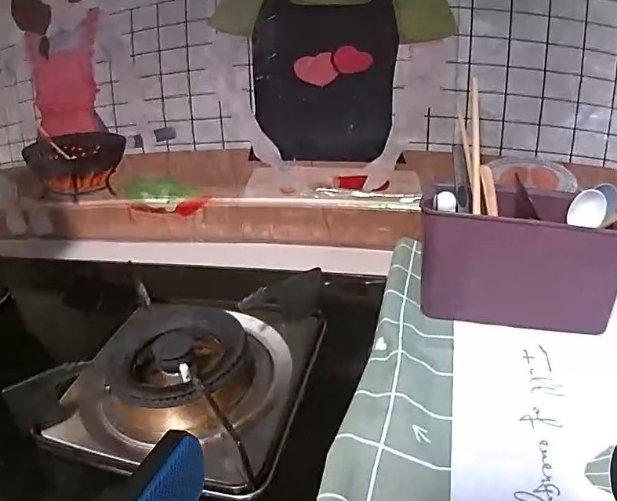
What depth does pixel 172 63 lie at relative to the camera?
546mm

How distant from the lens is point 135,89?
574 millimetres

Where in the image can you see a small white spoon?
[445,201]

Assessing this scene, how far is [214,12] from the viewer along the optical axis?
1.662ft

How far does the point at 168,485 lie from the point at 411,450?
227 millimetres

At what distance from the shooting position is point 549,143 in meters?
0.47

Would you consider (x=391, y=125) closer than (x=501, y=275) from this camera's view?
No

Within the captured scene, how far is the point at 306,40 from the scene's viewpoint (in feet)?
1.62

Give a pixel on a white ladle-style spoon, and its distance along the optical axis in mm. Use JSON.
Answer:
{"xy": [583, 208], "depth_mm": 358}

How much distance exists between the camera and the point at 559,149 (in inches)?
18.45

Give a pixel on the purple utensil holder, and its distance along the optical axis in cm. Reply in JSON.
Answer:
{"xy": [524, 269], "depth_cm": 37.6}

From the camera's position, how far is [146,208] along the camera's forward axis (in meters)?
0.63

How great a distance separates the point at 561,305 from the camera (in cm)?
37.6

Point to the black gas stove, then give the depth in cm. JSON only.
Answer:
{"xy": [106, 372], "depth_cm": 34.6}

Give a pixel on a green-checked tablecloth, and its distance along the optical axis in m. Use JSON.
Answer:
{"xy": [404, 466], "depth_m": 0.272}

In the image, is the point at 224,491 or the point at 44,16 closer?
the point at 224,491

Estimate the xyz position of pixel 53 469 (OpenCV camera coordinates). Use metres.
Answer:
(-0.193, 0.149, 0.290)

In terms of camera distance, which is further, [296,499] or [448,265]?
[448,265]

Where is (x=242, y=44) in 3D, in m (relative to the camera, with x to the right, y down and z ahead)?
(-0.083, -0.234, 0.515)

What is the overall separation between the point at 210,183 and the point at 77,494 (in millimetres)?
412

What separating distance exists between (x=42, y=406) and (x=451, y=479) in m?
0.29

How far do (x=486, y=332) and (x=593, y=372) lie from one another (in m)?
0.10
